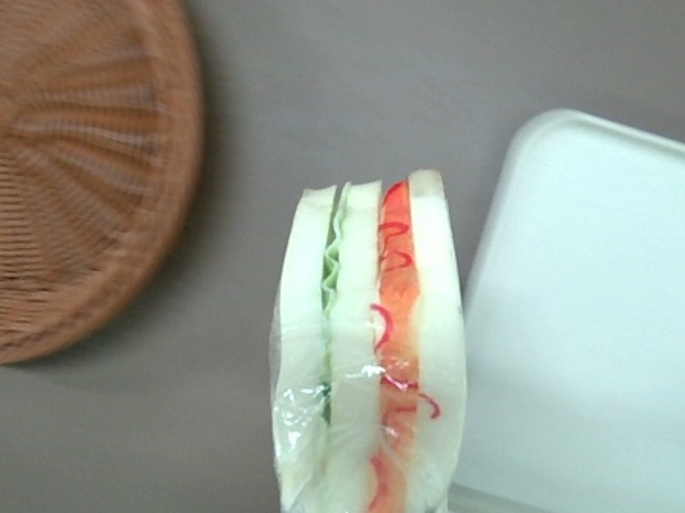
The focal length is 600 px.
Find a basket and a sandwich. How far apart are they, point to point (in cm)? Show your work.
Basket: at (39, 147), depth ~ 36.5 cm
Sandwich: at (371, 411), depth ~ 13.9 cm
Gap in the image plane ~ 25.6 cm
Depth gap = 36.5 - 13.9 = 22.6 cm
Distance = sqrt(gap in the image plane**2 + depth gap**2) = sqrt(25.6**2 + 22.6**2) = 34.1 cm
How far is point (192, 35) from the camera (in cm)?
36.5
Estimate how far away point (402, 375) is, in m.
0.143
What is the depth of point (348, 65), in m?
0.364
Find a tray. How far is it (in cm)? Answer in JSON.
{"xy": [681, 379], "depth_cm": 37.9}
